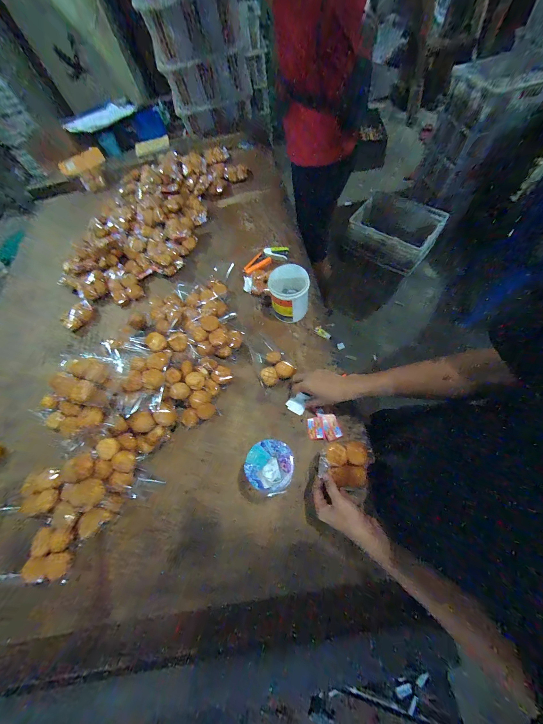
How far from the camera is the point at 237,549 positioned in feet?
1.783

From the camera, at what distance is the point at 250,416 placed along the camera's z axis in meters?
0.660

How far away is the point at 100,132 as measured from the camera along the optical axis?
4.016 ft

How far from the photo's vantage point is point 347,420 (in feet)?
2.021

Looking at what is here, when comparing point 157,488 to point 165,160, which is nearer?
point 157,488

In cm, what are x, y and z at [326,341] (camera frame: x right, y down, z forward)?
(15.9, -6.1, 73.2)

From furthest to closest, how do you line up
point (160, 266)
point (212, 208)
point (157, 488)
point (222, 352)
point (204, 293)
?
point (212, 208) → point (160, 266) → point (204, 293) → point (222, 352) → point (157, 488)

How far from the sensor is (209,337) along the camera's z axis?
69.4 cm

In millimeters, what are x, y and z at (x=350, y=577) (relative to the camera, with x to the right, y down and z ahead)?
(161, 437, 509)

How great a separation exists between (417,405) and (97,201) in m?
1.696

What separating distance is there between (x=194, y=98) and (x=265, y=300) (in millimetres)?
1021

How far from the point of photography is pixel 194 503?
0.583 m

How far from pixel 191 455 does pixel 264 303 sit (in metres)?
0.493

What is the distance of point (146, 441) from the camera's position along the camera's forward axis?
599mm

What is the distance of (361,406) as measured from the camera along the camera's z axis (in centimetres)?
62.0

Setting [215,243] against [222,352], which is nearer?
[222,352]

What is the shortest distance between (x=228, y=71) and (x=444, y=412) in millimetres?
1442

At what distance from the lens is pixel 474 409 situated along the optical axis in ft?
1.335

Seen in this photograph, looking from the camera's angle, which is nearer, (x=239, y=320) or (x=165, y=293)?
(x=239, y=320)

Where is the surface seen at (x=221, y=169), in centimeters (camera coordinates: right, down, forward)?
(-21.8, -83.3, 108.5)

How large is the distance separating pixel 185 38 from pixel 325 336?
1.190 metres

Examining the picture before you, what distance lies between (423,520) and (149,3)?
1.617 meters

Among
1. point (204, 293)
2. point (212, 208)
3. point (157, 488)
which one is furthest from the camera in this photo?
point (212, 208)
